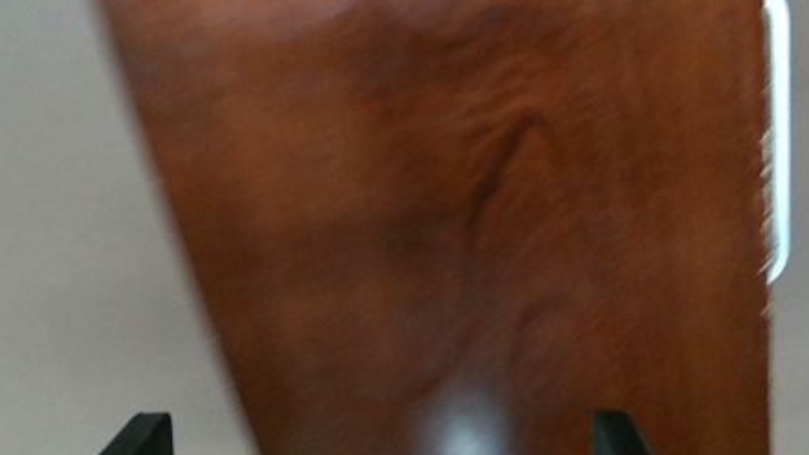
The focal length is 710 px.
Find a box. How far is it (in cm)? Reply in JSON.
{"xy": [459, 173], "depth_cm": 29.6}
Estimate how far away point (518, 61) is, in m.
0.280
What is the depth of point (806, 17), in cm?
49.4
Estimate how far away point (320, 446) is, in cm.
34.4
